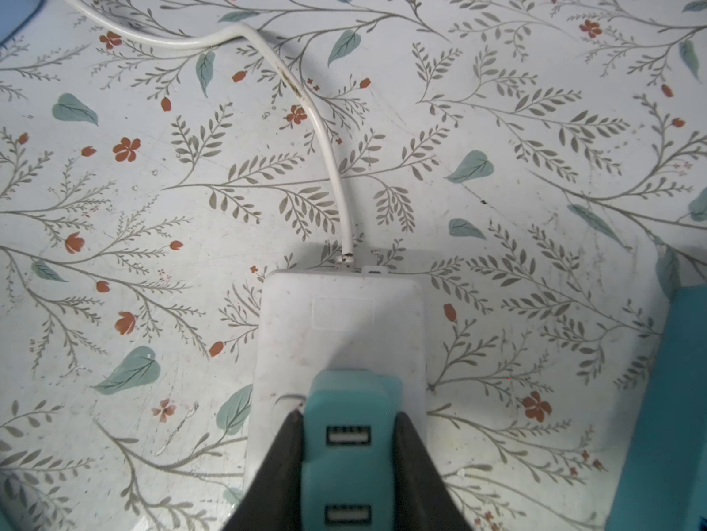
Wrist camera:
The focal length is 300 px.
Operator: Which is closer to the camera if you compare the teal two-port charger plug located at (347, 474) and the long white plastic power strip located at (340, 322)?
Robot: the teal two-port charger plug
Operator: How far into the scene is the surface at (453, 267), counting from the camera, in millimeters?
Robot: around 177mm
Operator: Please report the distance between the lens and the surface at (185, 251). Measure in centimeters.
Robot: around 17.2cm
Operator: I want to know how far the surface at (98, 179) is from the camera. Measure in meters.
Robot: around 0.178m
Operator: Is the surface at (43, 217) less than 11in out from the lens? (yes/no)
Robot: yes
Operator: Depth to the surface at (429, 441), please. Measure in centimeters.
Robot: around 15.8cm
